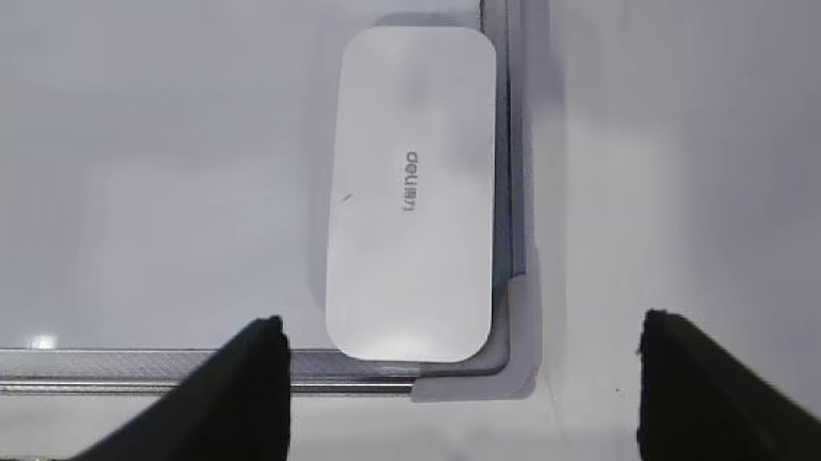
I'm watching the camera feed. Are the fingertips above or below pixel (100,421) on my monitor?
above

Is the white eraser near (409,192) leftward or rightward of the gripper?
left

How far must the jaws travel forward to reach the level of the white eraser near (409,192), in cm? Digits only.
14.0

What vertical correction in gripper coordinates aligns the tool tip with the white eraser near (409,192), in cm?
2.8 down

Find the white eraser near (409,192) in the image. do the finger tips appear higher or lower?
lower

